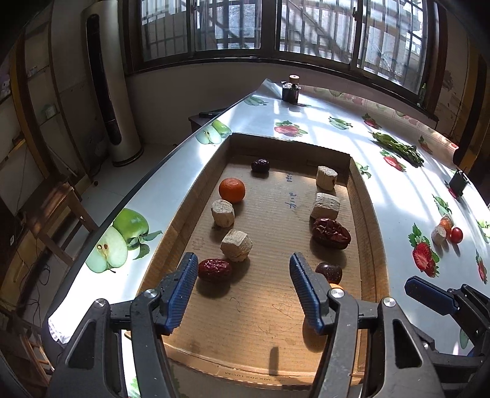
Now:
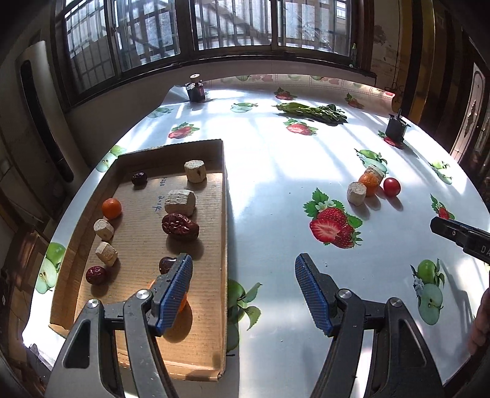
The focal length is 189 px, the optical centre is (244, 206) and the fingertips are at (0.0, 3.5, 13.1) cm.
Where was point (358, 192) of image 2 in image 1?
[441, 234]
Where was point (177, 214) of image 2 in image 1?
[333, 220]
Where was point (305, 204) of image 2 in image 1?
[409, 235]
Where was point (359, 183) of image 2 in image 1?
[441, 227]
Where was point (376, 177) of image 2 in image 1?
[450, 224]
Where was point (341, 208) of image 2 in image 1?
[428, 245]
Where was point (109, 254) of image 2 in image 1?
[247, 248]
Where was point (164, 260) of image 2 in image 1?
[325, 266]
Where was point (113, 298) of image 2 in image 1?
[239, 303]
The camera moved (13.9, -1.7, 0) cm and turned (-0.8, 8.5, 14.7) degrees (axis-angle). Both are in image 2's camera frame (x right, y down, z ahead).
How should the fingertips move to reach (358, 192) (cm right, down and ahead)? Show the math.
In image 1: (441, 234)
Lens distortion: too large to triangulate
Estimated depth ≈ 21.6 cm
Right of the camera ≈ 15.1 cm
Down from the camera ≈ -1.8 cm
From the fingertips = (right, down, depth) - fingertips = (15.1, -1.8, 21.6) - (0.0, 3.5, 13.1) = (15.1, -5.3, 8.5) cm
If I closed now, would that point be between the fingertips? no
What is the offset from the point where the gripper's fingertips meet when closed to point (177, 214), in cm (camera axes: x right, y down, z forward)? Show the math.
In image 1: (333, 220)
Lens distortion: too large to triangulate
Estimated depth ≈ 19.5 cm
Right of the camera ≈ -7.2 cm
Down from the camera ≈ 0.9 cm
From the fingertips = (right, down, depth) - fingertips = (-7.2, 0.9, 19.5) - (0.0, 3.5, 13.1) = (-7.2, -2.6, 6.4) cm
If I closed now, would that point be between the fingertips? no
